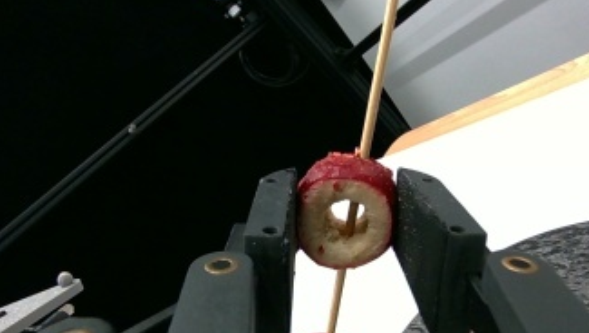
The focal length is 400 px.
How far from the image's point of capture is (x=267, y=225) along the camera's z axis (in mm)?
79

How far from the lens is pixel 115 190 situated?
1174mm

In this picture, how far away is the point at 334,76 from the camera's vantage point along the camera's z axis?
1443mm

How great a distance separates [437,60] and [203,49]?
886 mm

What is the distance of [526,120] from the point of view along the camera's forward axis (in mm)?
354

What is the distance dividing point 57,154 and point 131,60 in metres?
0.363

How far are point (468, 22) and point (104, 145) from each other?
1.267m

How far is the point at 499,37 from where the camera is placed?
133.9cm

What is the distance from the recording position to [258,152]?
1.396 m

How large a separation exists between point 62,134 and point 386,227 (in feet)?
4.117

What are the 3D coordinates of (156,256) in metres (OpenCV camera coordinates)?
(-0.413, 0.271, 1.197)

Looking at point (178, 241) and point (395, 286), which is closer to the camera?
point (395, 286)

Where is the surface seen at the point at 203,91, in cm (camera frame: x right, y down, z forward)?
(-30.1, -25.1, 134.5)

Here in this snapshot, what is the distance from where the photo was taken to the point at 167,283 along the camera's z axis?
3.906 ft

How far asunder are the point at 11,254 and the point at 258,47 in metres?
0.990

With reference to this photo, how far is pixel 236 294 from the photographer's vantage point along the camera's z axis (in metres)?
0.063

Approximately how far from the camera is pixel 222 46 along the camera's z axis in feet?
4.636

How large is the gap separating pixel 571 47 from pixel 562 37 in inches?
1.80

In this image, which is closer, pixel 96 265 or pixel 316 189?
pixel 316 189

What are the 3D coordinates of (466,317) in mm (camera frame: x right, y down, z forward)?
(33, 29, 73)

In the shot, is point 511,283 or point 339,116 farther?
point 339,116

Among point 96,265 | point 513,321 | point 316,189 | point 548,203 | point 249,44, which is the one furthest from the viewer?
point 249,44

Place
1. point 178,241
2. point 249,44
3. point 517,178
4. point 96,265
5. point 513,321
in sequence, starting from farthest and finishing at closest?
point 249,44
point 178,241
point 96,265
point 517,178
point 513,321
